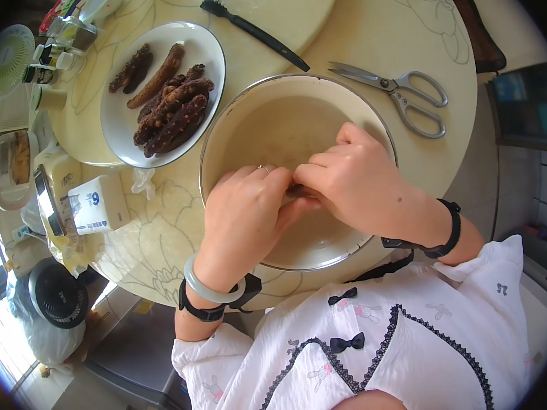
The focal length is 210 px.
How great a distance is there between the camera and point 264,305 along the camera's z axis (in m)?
0.34

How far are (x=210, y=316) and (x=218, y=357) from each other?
0.281 feet

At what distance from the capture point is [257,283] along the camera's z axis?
0.26 metres

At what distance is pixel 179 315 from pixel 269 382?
16.3cm

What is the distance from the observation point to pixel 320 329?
0.21 meters

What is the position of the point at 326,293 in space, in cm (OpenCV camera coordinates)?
(7.5, 12.4, 26.9)

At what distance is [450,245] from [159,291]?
482 millimetres

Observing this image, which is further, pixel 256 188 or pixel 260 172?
pixel 260 172

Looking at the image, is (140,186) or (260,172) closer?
(260,172)

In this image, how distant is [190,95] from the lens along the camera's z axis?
17.7 cm

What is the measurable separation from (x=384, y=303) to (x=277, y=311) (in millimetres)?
153

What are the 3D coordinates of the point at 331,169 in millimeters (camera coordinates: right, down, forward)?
(49, -30, 172)

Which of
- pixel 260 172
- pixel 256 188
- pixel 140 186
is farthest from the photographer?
pixel 140 186

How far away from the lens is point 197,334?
255mm

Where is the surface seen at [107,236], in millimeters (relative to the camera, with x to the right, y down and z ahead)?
(-345, 68, 332)

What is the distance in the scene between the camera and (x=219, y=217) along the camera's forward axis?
0.607ft

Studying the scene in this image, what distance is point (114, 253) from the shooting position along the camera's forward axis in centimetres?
33.9

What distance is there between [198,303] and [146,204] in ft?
0.64

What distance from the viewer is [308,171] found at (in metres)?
0.19

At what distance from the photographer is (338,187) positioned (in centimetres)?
16.6

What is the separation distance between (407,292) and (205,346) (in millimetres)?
272

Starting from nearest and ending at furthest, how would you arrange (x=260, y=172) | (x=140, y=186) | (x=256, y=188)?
(x=256, y=188) → (x=260, y=172) → (x=140, y=186)
